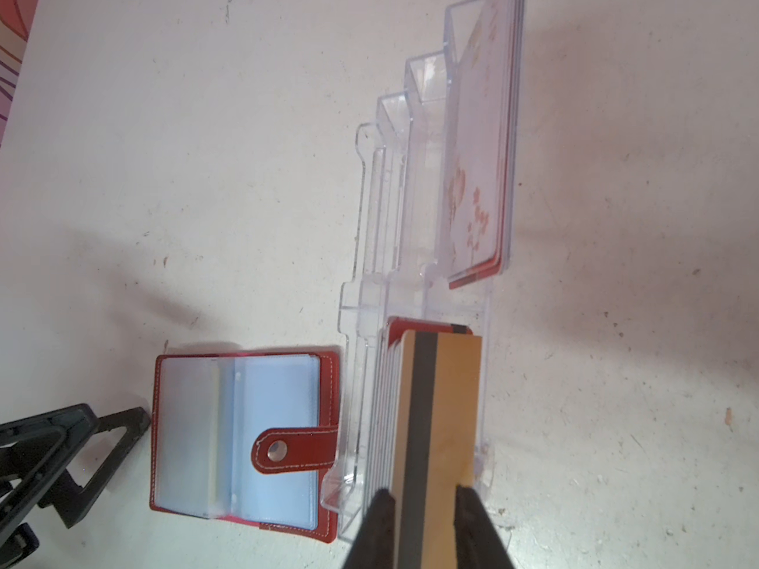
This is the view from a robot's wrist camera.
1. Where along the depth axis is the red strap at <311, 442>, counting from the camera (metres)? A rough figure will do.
0.21 metres
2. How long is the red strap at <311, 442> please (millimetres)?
44 millimetres
